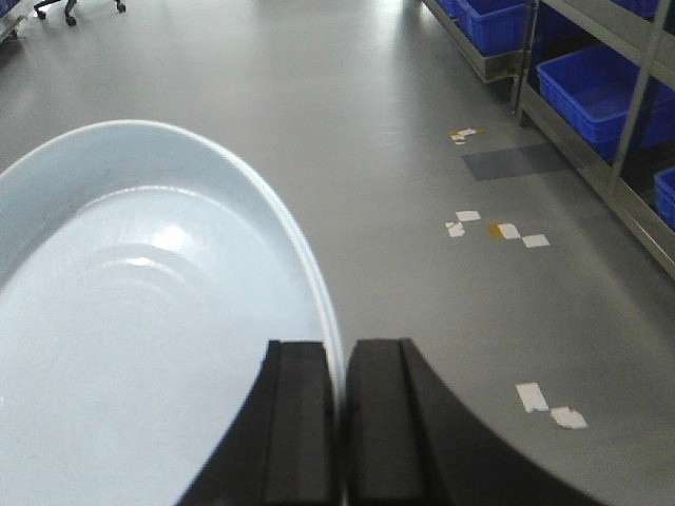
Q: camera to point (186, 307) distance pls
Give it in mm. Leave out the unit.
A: 174
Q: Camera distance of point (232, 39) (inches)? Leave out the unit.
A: 120.7
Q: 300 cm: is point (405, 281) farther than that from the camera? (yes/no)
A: no
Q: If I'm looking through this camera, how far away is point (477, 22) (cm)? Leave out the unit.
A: 207.9
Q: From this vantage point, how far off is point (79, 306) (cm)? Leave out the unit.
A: 18.7
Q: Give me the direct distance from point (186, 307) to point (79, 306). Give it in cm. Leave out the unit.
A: 4.3
